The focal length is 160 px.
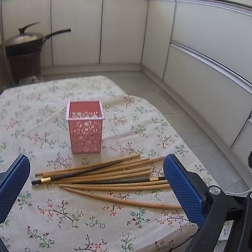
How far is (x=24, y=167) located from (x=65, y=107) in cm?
42.2

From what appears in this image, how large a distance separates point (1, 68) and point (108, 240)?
1.239 m

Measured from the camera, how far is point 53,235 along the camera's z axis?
0.702 feet

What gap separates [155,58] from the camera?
1.249m

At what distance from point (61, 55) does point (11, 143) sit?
1.062 meters

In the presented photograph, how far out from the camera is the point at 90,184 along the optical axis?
1.007ft

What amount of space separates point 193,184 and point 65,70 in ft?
4.600

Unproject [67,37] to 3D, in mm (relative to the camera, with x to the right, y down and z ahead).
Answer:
(-441, -690, 1087)

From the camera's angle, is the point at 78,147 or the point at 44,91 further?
the point at 44,91

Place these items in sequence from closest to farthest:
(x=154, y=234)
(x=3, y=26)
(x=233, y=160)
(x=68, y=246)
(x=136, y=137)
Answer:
(x=68, y=246), (x=154, y=234), (x=136, y=137), (x=233, y=160), (x=3, y=26)

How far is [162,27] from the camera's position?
41.43 inches

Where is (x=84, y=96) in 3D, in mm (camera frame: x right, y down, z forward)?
(-140, -101, 546)

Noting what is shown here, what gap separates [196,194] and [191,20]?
1.028 metres

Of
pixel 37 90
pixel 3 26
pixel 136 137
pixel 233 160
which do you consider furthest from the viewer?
pixel 3 26

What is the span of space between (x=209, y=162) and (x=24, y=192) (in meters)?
0.798

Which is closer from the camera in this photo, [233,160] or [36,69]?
[233,160]

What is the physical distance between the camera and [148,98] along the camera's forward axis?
3.832 ft

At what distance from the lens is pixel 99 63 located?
1.351 m

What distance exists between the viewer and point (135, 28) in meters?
1.238

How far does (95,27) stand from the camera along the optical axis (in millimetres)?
1120

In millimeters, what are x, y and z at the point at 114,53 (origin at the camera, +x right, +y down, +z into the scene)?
(-84, -625, 1338)

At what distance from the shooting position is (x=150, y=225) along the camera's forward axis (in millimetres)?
260

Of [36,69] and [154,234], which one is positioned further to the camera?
[36,69]
